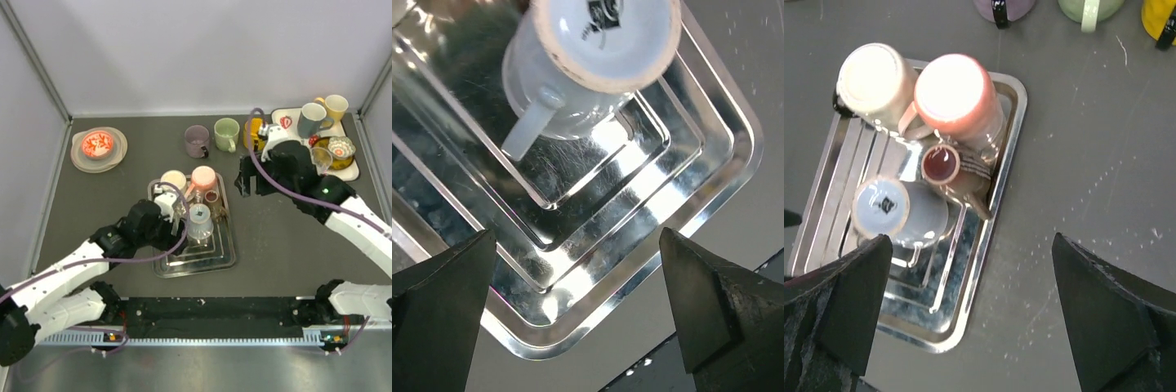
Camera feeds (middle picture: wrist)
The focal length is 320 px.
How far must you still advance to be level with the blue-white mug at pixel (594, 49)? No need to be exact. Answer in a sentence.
I'd say 56 millimeters.

